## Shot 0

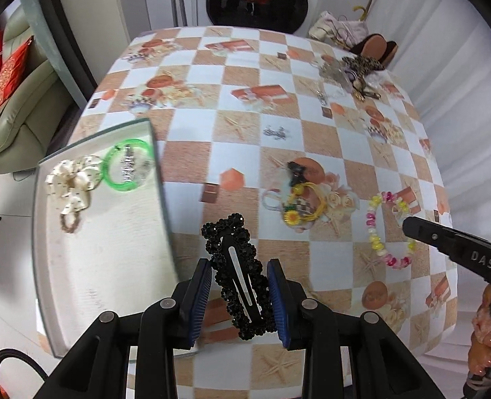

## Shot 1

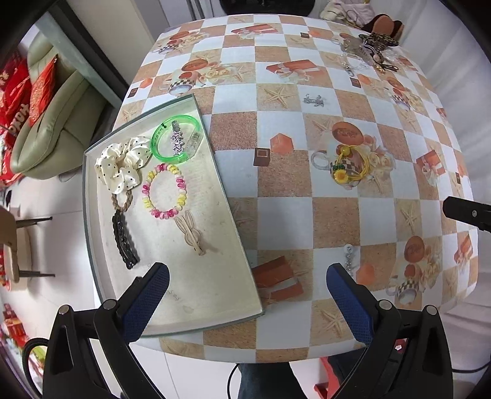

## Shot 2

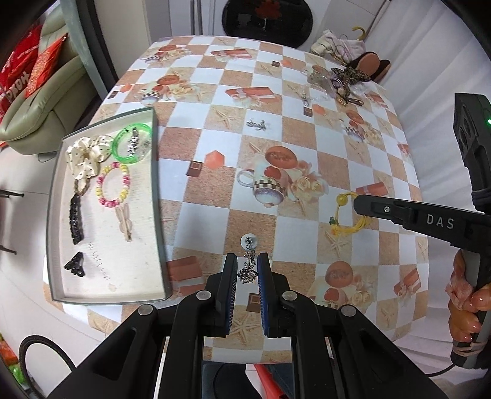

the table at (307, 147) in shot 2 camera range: 12.3 in
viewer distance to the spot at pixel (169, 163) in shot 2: 10.7 in
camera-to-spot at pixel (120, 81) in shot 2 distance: 12.8 in
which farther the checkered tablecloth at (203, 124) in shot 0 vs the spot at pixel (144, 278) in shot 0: The checkered tablecloth at (203, 124) in shot 0
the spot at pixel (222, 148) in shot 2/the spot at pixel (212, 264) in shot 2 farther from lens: The spot at pixel (222, 148) in shot 2
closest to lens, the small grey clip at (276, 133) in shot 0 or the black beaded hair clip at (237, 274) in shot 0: The black beaded hair clip
